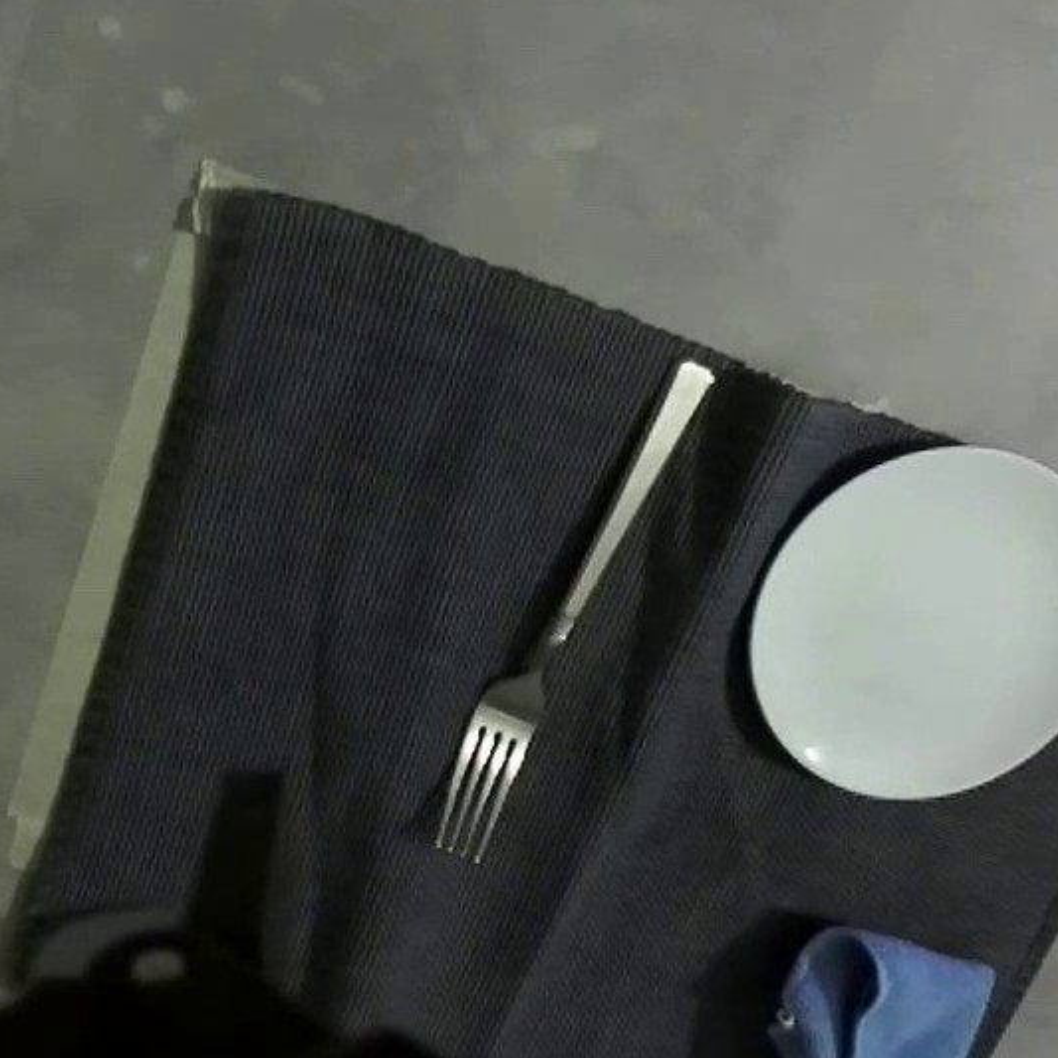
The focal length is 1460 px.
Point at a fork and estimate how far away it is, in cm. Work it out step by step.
Pixel: (499, 733)
Endpoints: (446, 849), (681, 363)
Size in pixels = √((681 - 446)² + (849 - 363)²) = 540 px
Real size ≈ 20.5 cm
Distance = focal length · real size / size in pixels = 1460 · 20.5 / 540 = 55.4 cm
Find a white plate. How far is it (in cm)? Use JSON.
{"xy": [941, 594], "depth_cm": 55.1}
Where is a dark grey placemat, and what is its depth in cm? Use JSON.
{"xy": [411, 405], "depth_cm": 51.4}
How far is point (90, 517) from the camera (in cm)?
52.2
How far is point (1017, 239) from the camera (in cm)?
51.4
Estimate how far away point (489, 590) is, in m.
0.541
